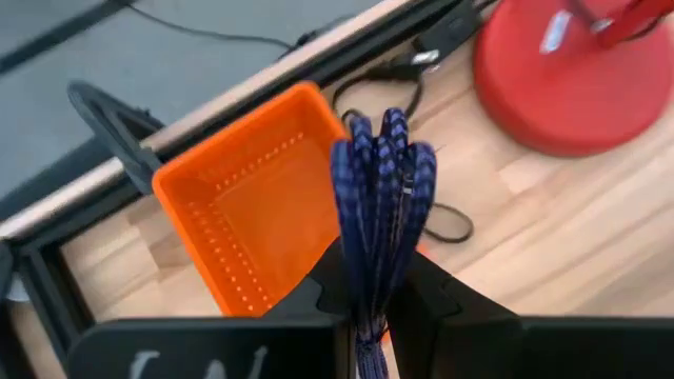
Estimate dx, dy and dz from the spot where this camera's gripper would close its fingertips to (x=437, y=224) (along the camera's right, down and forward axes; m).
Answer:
(0.065, 0.005, 0.152)

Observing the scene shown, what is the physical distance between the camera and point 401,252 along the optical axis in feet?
0.23

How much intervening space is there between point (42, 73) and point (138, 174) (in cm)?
140.2

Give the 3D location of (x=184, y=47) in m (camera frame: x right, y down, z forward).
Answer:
(-0.552, -0.516, 1.205)

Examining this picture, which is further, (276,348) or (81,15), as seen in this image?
(81,15)

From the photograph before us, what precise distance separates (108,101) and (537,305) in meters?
0.37

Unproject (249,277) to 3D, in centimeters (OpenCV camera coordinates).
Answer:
(-6.3, 5.8, 23.5)

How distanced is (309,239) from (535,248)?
0.17 metres

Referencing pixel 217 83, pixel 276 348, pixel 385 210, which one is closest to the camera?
pixel 276 348

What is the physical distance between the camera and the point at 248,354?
0.04 meters

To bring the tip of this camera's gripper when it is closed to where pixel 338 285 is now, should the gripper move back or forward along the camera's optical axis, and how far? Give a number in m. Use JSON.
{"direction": "back", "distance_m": 0.039}

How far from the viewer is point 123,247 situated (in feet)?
0.87

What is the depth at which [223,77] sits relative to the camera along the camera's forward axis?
118.6 cm

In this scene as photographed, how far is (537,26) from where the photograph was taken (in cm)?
25.6

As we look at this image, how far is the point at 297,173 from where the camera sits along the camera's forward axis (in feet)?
0.86

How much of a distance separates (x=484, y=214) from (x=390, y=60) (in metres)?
0.14

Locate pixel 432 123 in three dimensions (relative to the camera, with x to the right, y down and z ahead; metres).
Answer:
(0.074, -0.055, 0.274)

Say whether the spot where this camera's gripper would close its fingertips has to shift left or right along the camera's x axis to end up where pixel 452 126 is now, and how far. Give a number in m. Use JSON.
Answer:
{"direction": "right", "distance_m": 0.080}

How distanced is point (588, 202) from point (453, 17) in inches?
7.02

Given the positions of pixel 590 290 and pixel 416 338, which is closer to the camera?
pixel 416 338

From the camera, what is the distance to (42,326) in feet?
0.79

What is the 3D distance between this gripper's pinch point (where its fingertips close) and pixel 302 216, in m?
0.15

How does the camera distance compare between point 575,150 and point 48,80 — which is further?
point 48,80

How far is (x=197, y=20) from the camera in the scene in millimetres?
1219

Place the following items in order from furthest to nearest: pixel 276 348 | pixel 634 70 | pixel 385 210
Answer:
pixel 634 70 > pixel 385 210 > pixel 276 348

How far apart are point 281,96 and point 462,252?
0.570 ft

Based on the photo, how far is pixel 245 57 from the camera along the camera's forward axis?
1.20m
